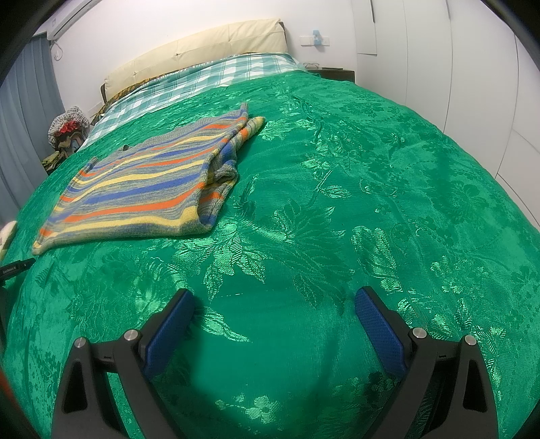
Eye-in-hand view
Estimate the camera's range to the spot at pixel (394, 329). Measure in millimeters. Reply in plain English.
The spot at pixel (394, 329) is at a depth of 62 mm.
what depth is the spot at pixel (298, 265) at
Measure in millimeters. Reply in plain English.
The spot at pixel (298, 265) is at a depth of 115 mm.
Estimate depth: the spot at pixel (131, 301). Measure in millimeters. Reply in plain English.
From the lens, the spot at pixel (131, 301) is about 109 mm away.
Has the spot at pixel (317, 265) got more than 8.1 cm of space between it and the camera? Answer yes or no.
Yes.
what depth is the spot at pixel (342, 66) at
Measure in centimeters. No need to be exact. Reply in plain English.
From where the picture was taken, the spot at pixel (342, 66) is about 137 cm away.
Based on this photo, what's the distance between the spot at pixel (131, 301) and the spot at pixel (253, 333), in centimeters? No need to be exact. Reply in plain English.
The segment joining the spot at pixel (131, 301) and the spot at pixel (253, 333) has a length of 9 cm.
